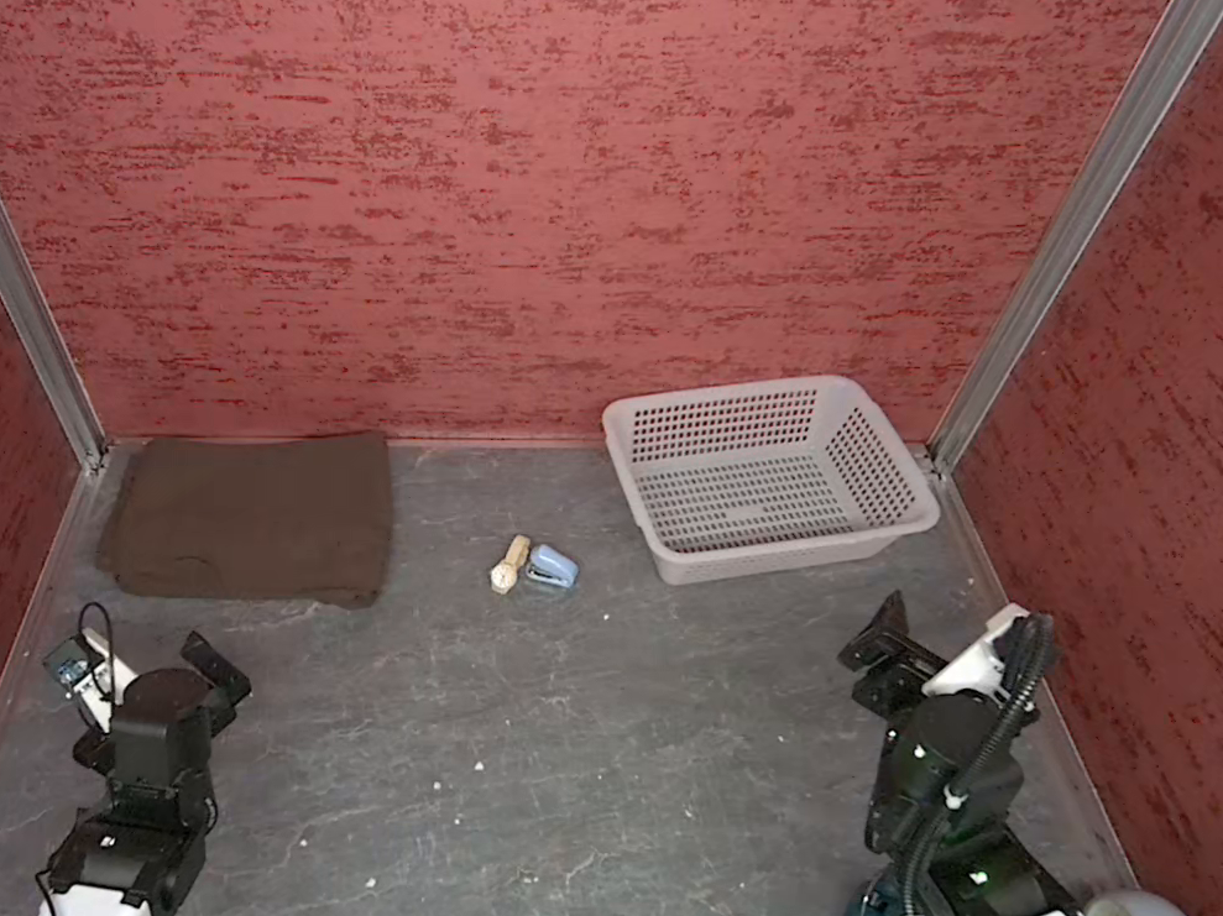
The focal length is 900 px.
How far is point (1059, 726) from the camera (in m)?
1.032
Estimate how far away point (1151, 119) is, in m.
0.898
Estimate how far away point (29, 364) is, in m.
1.127
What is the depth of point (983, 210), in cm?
100.0
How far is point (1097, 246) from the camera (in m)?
0.985
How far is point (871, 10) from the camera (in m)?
0.834
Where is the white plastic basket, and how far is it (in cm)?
(811, 462), 121.4 cm
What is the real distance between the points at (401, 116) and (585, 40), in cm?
19.5
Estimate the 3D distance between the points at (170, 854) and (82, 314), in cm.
76.4
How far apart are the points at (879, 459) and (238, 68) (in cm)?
85.9
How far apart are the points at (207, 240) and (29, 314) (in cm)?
24.8
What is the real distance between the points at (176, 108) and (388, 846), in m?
0.774
